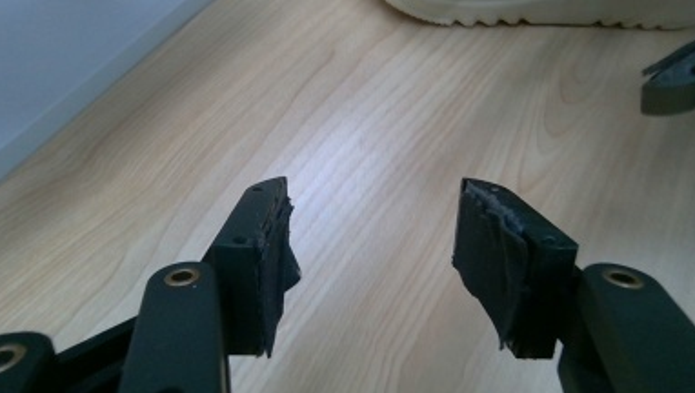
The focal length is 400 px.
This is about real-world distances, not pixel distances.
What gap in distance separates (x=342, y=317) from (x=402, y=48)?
0.542 ft

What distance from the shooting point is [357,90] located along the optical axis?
8.70 inches

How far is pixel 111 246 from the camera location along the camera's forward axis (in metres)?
0.16

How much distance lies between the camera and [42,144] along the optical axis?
179 mm

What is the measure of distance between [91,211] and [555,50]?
282mm

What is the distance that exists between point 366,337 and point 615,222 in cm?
14.2

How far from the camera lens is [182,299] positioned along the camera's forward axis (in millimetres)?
65

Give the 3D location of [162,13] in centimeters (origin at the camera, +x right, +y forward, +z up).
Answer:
(-10.5, 22.0, 10.4)

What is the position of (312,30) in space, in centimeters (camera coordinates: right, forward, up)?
(-2.2, 23.9, 10.1)

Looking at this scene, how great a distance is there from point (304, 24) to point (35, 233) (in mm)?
179

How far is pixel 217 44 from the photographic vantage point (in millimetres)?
224

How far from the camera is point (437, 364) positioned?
0.518 ft

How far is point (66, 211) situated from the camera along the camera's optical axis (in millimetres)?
166

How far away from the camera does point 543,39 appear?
10.38 inches

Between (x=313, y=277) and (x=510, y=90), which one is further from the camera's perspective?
(x=510, y=90)

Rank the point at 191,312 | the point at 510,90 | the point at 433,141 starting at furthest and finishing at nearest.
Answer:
the point at 510,90 > the point at 433,141 > the point at 191,312

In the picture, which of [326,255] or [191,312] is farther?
[326,255]

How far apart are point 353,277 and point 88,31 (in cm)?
19.2

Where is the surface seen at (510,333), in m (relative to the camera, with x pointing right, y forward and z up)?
(0.032, 0.078, -0.027)

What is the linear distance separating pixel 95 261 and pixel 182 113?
0.08m

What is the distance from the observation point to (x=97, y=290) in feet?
0.50

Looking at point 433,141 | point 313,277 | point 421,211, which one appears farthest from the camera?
point 433,141

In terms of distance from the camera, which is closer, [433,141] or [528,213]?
[528,213]
